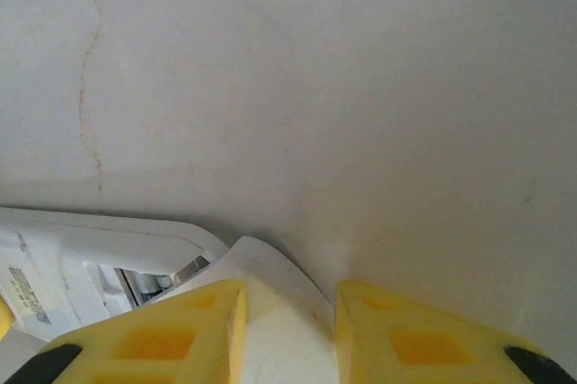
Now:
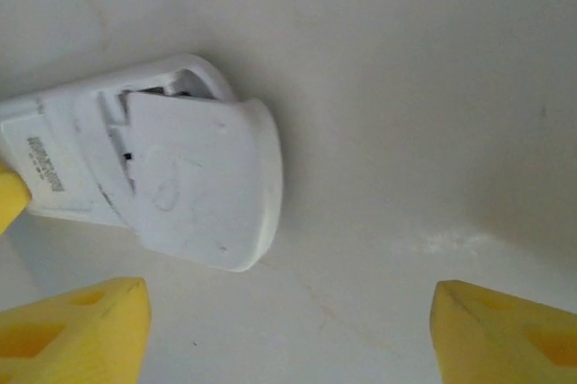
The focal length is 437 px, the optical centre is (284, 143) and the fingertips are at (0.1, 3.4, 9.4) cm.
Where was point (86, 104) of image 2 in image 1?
[77, 271]
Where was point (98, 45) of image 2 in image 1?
[91, 183]
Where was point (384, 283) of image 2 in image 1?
out of view
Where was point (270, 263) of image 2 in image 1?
out of view
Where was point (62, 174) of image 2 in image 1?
[48, 309]
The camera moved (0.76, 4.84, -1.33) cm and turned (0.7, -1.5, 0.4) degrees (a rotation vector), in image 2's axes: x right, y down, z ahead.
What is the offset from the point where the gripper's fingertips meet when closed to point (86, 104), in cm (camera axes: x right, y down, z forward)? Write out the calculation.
In image 1: (77, 271)
Lens distortion: small
Corrected for the turn = (77, 271) rotated by (-0.7, 1.5, -0.4) degrees = (91, 277)
Disparity in y = 277 − 104 = 173 px
Pixels from centre = 277 − 143 = 134 px
Depth = (focal length × move down − pixels from centre × move ahead) ÷ disparity = (437 × 4.84 − 134 × (-1.33)) ÷ 173 = (2115.08 − (-178.22)) ÷ 173 = 2293.3 ÷ 173 = 13.3 cm
Right of the camera = (x − centre x) × depth ÷ focal length = (86 − 284) × 13.3 ÷ 437 = -6.0 cm
Down from the camera = (y − centre y) × depth ÷ focal length = (104 − 143) × 13.3 ÷ 437 = -1.2 cm
Offset = (right, down, depth) − fingertips = (-6.0, -1.2, 13.3) − (0.1, 3.4, 9.4) = (-6.1, -4.6, 3.9) cm
Between the fingers? no
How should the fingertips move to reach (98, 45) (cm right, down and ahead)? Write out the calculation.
In image 1: (91, 183)
Lens distortion: small
Corrected for the turn = (91, 183) rotated by (-0.7, 1.5, -0.4) degrees = (105, 189)
Disparity in y = 189 − 45 = 144 px
Pixels from centre = 189 − 143 = 46 px
Depth = (focal length × move down − pixels from centre × move ahead) ÷ disparity = (437 × 4.84 − 46 × (-1.33)) ÷ 144 = (2115.08 − (-61.18)) ÷ 144 = 2176.26 ÷ 144 = 15.1 cm
Right of the camera = (x − centre x) × depth ÷ focal length = (98 − 284) × 15.1 ÷ 437 = -6.4 cm
Down from the camera = (y − centre y) × depth ÷ focal length = (45 − 143) × 15.1 ÷ 437 = -3.4 cm
Offset = (right, down, depth) − fingertips = (-6.4, -3.4, 15.1) − (0.1, 3.4, 9.4) = (-6.5, -6.8, 5.7) cm
Between the fingers? no
